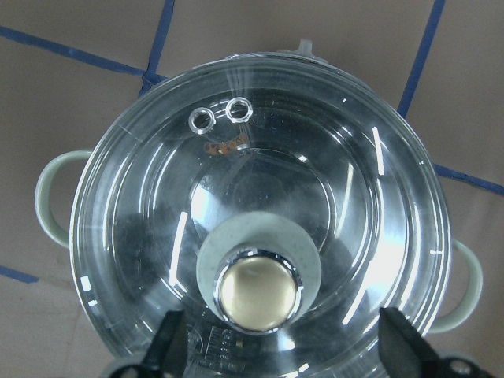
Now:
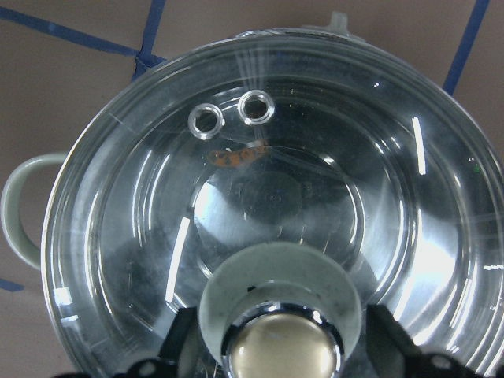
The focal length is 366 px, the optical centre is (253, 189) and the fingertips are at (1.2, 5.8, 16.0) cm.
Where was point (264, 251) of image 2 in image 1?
[245, 217]
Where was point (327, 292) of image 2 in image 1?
[294, 249]
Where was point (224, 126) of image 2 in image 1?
[215, 124]
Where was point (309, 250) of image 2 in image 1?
[280, 217]
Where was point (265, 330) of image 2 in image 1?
[245, 269]
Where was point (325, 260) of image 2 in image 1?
[293, 224]
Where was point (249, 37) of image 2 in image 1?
[235, 59]
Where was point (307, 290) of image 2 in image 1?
[278, 246]
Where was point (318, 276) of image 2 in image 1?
[287, 236]
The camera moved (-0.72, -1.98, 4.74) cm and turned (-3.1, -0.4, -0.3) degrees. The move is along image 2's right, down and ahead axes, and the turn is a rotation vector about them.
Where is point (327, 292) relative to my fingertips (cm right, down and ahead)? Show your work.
In image 1: (294, 249)
Lens distortion: small
Corrected for the turn = (294, 249) rotated by (3.1, 0.4, 0.3) degrees = (296, 229)
Parallax in y = 229 − 292 = -63 px
Pixels from centre = 229 − 189 = 40 px
Depth = (focal length × move down − pixels from centre × move ahead) ÷ parallax = (366 × (-1.98) − 40 × 4.74) ÷ (-63) = (-724.68 − 189.6) ÷ (-63) = -914.28 ÷ (-63) = 14.5 cm
Right of the camera = (x − centre x) × depth ÷ focal length = (327 − 253) × 14.5 ÷ 366 = 2.9 cm
Down from the camera = (y − centre y) × depth ÷ focal length = (292 − 189) × 14.5 ÷ 366 = 4.1 cm
From the fingertips = (right, down, depth) − fingertips = (2.9, 4.1, 14.5) − (1.2, 5.8, 16.0) = (1.7, -1.7, -1.5) cm
Between the fingers? maybe
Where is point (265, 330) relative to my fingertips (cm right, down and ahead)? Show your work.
In image 1: (245, 269)
Lens distortion: small
Corrected for the turn = (245, 269) rotated by (3.1, 0.4, 0.3) degrees = (247, 248)
Parallax in y = 248 − 330 = -82 px
Pixels from centre = 248 − 189 = 59 px
Depth = (focal length × move down − pixels from centre × move ahead) ÷ parallax = (366 × (-1.98) − 59 × 4.74) ÷ (-82) = (-724.68 − 279.66) ÷ (-82) = -1004.34 ÷ (-82) = 12.2 cm
Right of the camera = (x − centre x) × depth ÷ focal length = (265 − 253) × 12.2 ÷ 366 = 0.4 cm
Down from the camera = (y − centre y) × depth ÷ focal length = (330 − 189) × 12.2 ÷ 366 = 4.7 cm
From the fingertips = (right, down, depth) − fingertips = (0.4, 4.7, 12.2) − (1.2, 5.8, 16.0) = (-0.8, -1.1, -3.8) cm
Between the fingers? maybe
